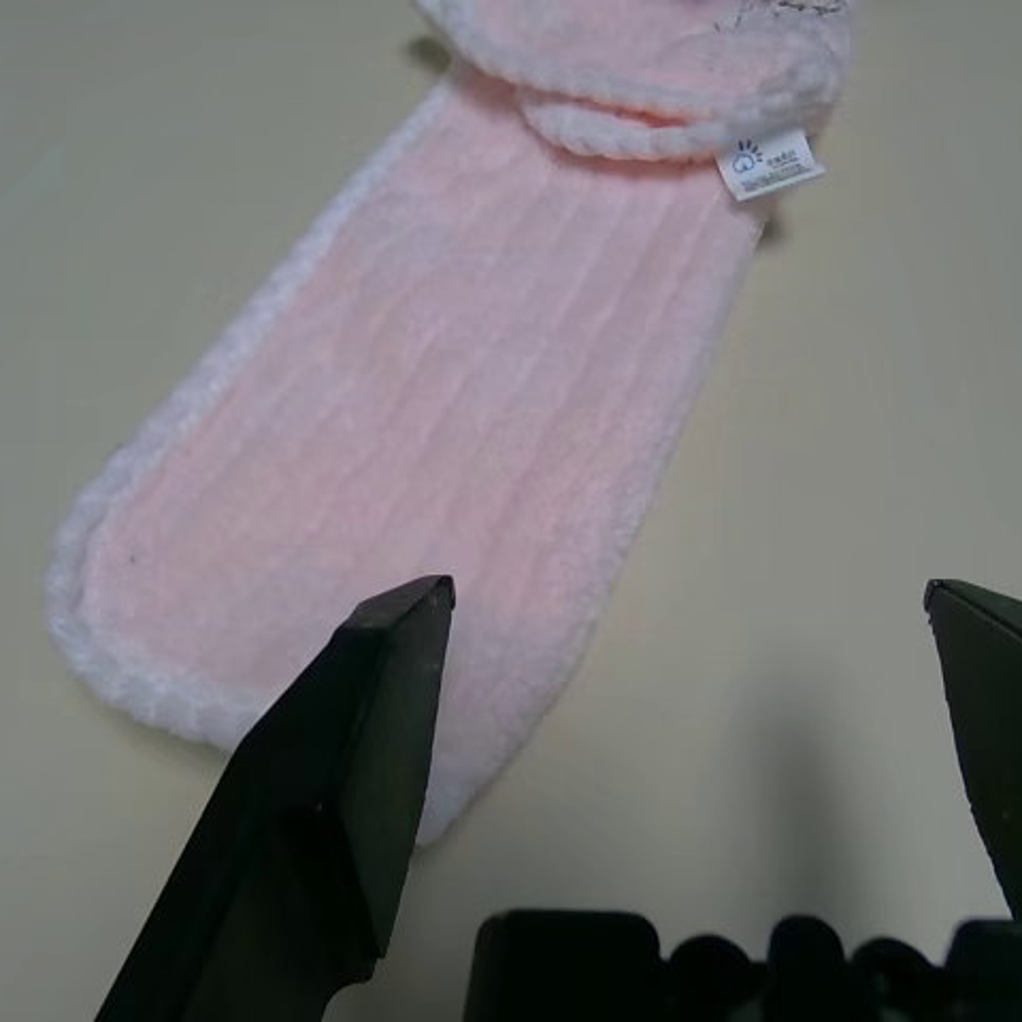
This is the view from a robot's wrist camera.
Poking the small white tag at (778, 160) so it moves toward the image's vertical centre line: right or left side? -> right
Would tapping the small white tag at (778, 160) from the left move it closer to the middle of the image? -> no
